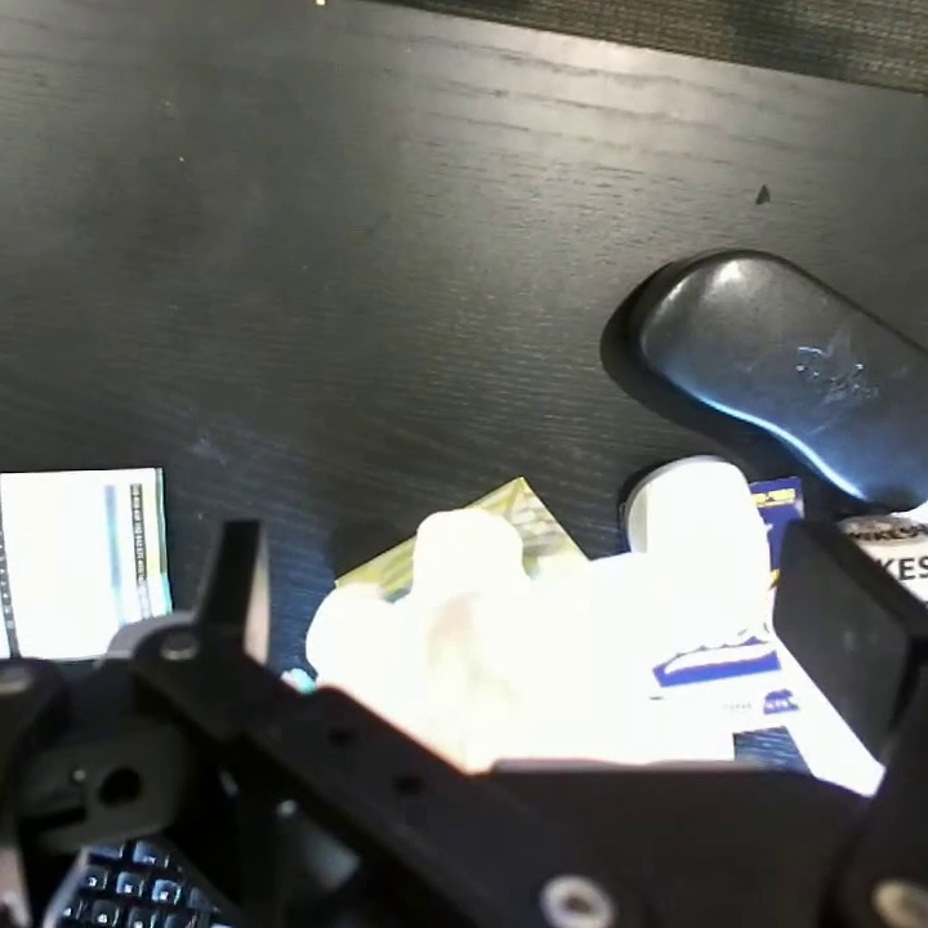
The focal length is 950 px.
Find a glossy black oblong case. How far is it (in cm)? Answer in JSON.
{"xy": [794, 375], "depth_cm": 42.5}
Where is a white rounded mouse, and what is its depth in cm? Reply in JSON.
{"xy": [694, 509], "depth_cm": 45.7}
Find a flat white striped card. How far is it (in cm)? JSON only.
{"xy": [23, 569], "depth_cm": 47.9}
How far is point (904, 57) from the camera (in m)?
0.472
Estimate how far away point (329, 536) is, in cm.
48.7
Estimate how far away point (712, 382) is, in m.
0.432
